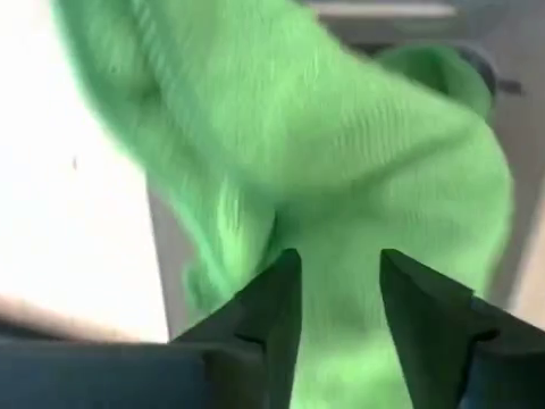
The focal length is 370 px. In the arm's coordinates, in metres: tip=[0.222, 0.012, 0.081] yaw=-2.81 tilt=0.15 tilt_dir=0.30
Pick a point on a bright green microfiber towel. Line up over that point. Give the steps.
Bright green microfiber towel: pixel (329, 159)
Going straight down, the gripper lands at: (345, 237)
Offset right in the image ≈ -0.006 m
Offset up in the image ≈ 0.029 m
Image right, in the arm's axes = (cos(yaw), sin(yaw)) = (cos(-2.81), sin(-2.81)) = (-0.946, -0.326)
Image up, in the arm's axes = (-sin(yaw), cos(yaw)) = (0.326, -0.946)
Move = offset right × image right + offset up × image up = -0.006 × (-0.946, -0.326) + 0.029 × (0.326, -0.946) = (0.015, -0.025) m
New position = tip + move = (0.222, 0.012) + (0.015, -0.025) = (0.237, -0.013) m
Distance to move = √(0.015² + (-0.025)²) = 0.029 m
Lined up before moving (within 0.02 m)? 0.029 ≥ 0.02, so no
